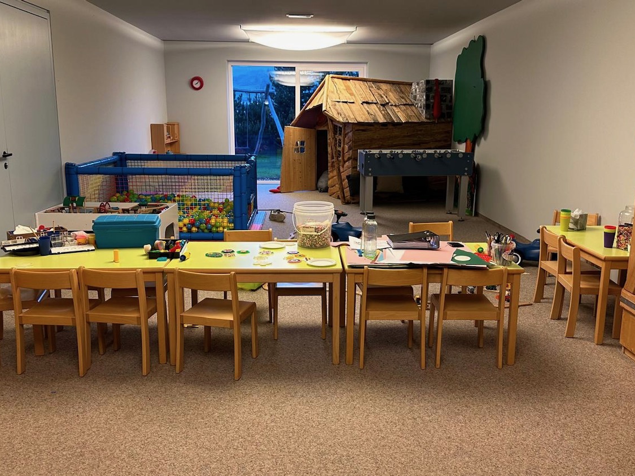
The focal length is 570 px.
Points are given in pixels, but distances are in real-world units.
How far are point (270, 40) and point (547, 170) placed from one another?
14.7ft

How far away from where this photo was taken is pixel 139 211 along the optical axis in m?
5.94

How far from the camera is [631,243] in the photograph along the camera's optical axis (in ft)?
11.9

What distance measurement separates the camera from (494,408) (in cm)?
304

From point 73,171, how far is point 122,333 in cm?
298

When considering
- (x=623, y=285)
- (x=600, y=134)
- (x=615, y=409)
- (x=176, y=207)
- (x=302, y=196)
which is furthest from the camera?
(x=302, y=196)

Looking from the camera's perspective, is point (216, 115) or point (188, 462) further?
point (216, 115)

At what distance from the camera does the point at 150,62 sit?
33.2 feet

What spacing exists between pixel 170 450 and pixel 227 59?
32.2 feet

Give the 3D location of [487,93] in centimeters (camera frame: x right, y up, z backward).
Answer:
(245, 208, -816)

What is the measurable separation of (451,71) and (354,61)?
7.39ft

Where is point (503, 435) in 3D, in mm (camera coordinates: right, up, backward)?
(911, -971, -2778)

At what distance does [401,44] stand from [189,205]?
21.6 ft

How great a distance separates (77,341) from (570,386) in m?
3.03

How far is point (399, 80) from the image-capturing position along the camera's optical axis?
1089cm

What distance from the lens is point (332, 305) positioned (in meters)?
4.12

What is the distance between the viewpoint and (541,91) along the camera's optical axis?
644 cm

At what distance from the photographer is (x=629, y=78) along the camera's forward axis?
15.7 feet

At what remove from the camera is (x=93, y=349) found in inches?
149

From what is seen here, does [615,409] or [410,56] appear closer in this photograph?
[615,409]

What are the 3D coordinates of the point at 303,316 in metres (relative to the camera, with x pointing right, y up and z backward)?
(-0.11, -0.61, -4.41)

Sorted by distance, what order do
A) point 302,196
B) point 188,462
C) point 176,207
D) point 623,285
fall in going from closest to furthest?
1. point 188,462
2. point 623,285
3. point 176,207
4. point 302,196

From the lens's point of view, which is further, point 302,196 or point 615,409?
point 302,196
